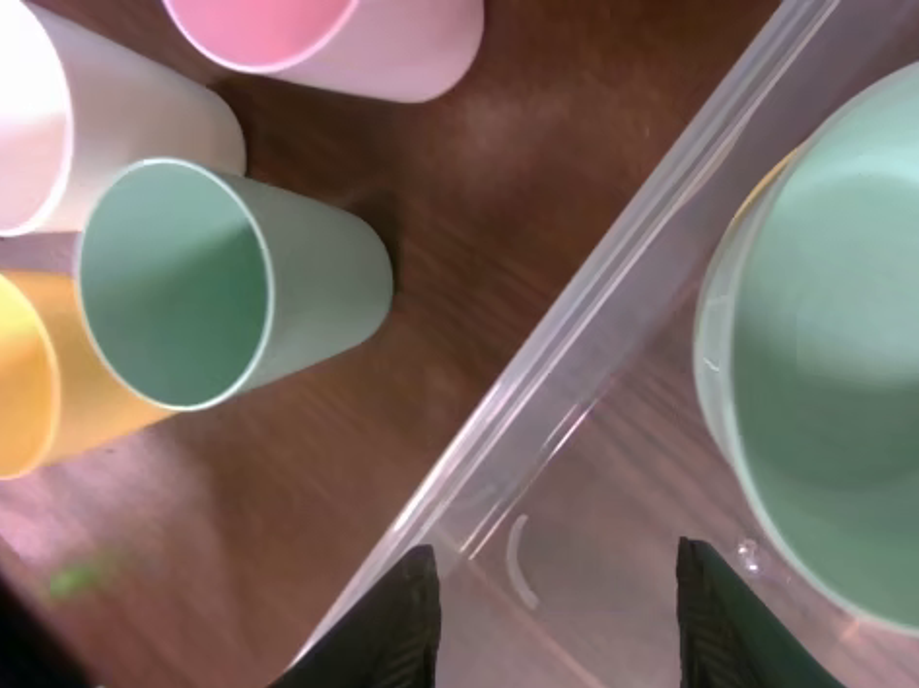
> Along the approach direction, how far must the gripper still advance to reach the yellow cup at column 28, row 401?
0.153 metres
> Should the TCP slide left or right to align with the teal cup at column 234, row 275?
Left
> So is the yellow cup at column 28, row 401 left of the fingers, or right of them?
Left
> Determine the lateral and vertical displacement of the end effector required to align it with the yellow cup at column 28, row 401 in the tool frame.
Left: 0.214 metres, down: 0.057 metres
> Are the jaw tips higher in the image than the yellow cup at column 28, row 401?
No
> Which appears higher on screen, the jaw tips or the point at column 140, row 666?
The jaw tips
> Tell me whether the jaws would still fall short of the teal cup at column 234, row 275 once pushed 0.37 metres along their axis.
No
